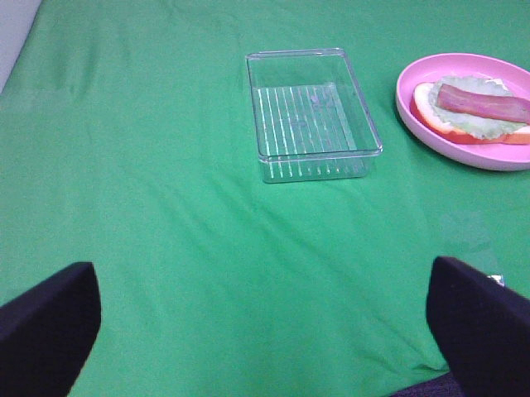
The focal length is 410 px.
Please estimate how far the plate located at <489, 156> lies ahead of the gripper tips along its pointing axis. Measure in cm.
Around 32.7 cm.
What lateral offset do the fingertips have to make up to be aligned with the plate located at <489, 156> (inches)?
9.9 in right.
